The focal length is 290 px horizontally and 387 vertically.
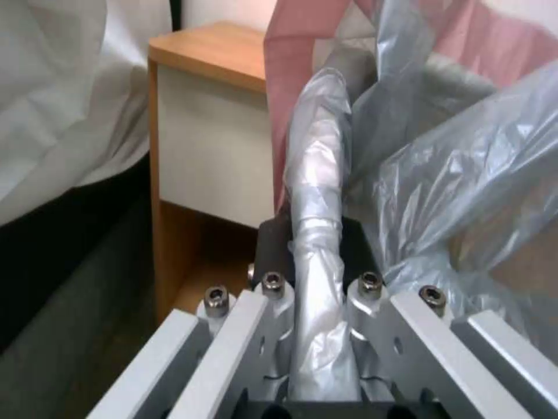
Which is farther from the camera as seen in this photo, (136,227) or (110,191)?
(136,227)

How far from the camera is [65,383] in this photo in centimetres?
46.6

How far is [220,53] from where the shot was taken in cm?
35.5

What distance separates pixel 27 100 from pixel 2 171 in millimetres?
41

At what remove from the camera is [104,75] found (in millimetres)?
347

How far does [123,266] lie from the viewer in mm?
595

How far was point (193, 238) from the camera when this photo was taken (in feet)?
1.98

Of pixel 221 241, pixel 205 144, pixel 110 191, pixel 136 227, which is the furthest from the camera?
pixel 221 241

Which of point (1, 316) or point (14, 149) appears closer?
point (14, 149)

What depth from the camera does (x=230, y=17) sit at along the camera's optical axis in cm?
60.0

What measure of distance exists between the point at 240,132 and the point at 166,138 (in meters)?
0.10

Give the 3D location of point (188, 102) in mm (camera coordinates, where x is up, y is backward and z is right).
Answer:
(99, -347, -112)

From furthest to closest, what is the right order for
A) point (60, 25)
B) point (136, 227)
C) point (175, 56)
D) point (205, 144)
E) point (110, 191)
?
point (136, 227) > point (110, 191) > point (205, 144) > point (175, 56) > point (60, 25)

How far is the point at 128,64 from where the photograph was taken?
0.39 meters

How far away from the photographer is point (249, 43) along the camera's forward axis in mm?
459

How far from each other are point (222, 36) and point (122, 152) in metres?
0.20

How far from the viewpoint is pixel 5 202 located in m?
0.23

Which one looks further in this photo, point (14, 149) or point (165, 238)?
point (165, 238)

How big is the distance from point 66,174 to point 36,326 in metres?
0.18

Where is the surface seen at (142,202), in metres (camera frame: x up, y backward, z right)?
(0.012, -0.576, -0.281)

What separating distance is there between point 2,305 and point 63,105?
0.18 metres

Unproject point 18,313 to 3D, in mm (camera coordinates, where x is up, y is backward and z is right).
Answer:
(-87, -315, -294)

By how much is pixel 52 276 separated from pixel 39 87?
0.23 metres
